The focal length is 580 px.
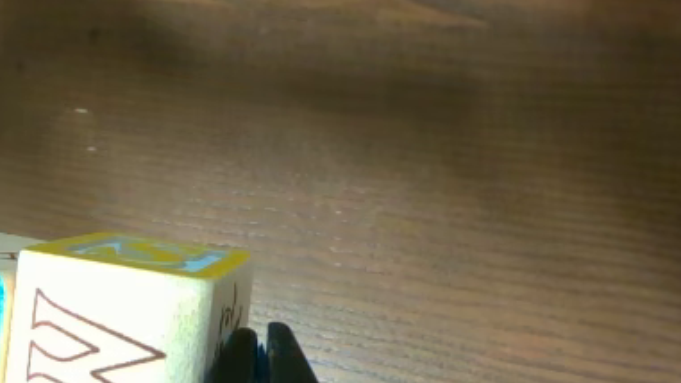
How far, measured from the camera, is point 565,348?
21.7 centimetres

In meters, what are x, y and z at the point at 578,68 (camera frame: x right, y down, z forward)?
(0.085, -0.045, 0.225)

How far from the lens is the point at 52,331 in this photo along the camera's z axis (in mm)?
79

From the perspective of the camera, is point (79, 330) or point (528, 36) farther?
point (528, 36)

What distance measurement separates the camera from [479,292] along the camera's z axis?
0.219 m

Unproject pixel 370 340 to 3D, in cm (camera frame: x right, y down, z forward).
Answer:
(1.0, 5.4, 21.9)

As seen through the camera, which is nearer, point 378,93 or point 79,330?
point 79,330

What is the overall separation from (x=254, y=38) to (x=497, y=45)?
0.307ft

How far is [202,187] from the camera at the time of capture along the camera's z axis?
22.7cm

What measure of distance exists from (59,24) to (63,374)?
8.08 inches

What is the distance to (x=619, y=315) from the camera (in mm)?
217

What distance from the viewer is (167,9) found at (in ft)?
0.770

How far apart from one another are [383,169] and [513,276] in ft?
0.194

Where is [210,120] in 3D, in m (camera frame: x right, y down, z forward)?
(-0.053, -0.029, 0.229)

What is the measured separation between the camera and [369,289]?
0.221 meters

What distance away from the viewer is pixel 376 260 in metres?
0.222

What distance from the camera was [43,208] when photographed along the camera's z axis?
23.0cm

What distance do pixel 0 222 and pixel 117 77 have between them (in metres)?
0.080

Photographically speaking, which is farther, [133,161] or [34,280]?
[133,161]

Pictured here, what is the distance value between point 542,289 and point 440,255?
3.6cm

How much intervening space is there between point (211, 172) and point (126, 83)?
0.055 m
